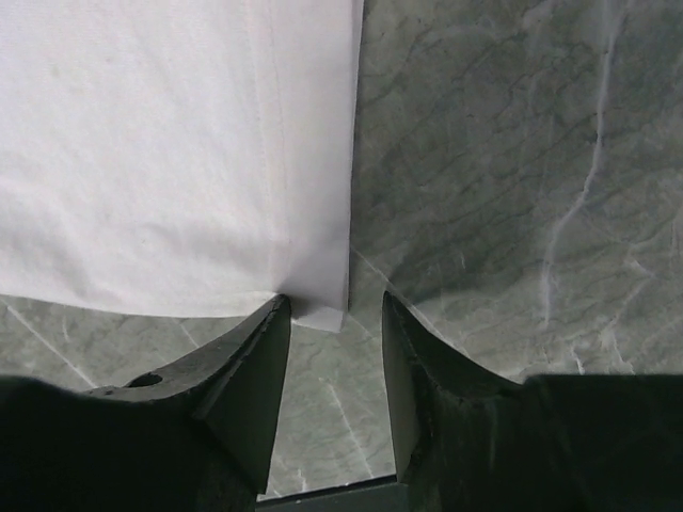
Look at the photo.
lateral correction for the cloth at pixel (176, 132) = left
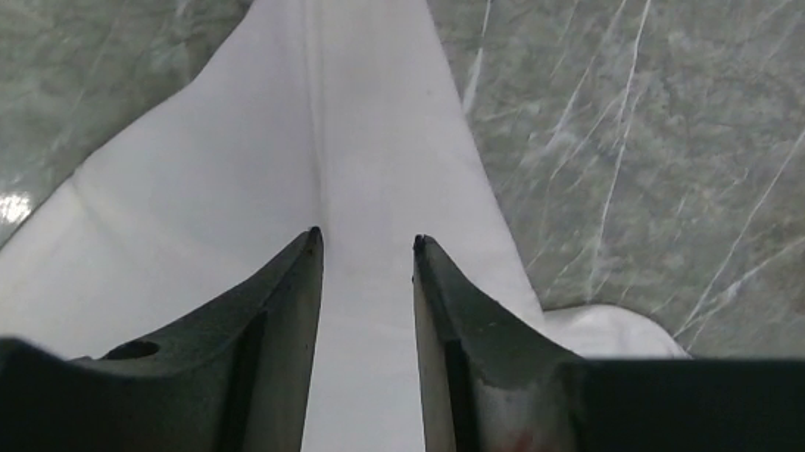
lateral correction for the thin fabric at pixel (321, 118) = left
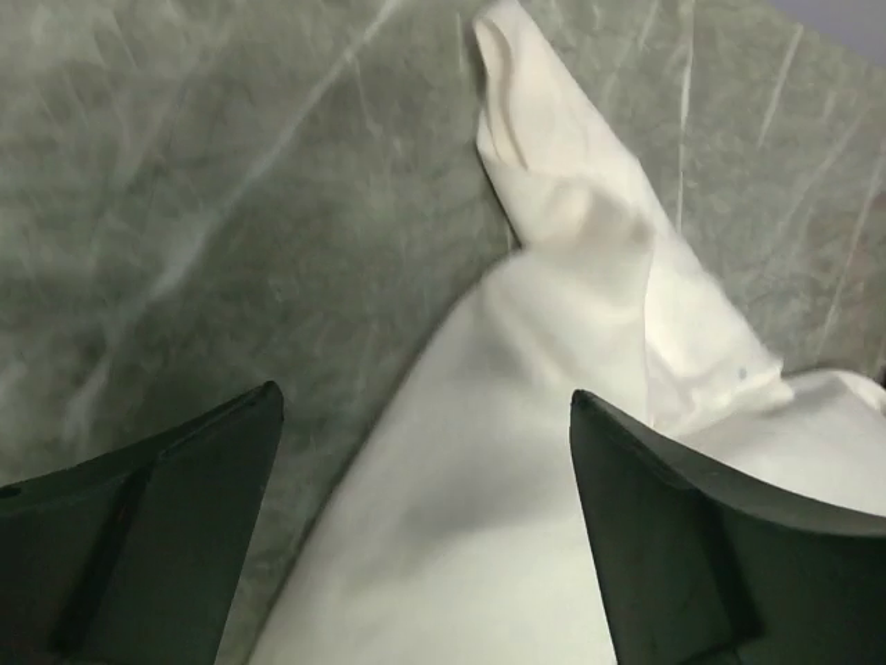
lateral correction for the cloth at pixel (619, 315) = right
